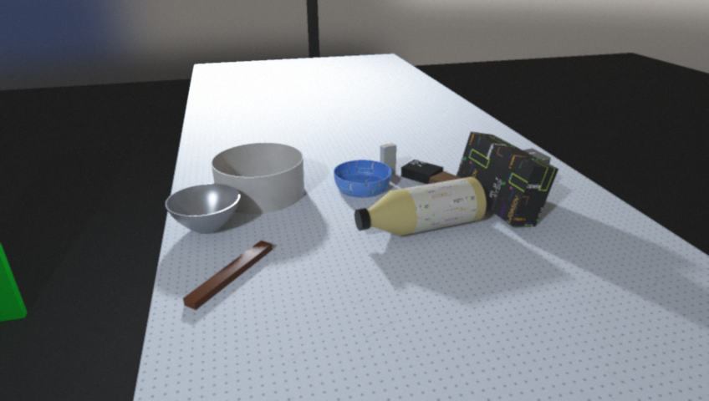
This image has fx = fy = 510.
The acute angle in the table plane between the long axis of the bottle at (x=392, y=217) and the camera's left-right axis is 20°.
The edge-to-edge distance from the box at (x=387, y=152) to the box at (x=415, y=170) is 13 mm.
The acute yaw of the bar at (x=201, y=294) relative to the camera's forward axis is 29°.
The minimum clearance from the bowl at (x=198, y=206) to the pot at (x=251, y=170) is 4 mm.
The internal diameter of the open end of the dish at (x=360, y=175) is 94 mm.
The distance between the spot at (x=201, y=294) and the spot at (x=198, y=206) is 208 mm.
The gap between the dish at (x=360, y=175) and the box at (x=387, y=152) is 5 mm.
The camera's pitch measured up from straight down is 63°.
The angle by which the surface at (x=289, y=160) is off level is 89°.
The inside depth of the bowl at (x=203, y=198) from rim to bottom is 39 mm.
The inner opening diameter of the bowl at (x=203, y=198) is 99 mm.
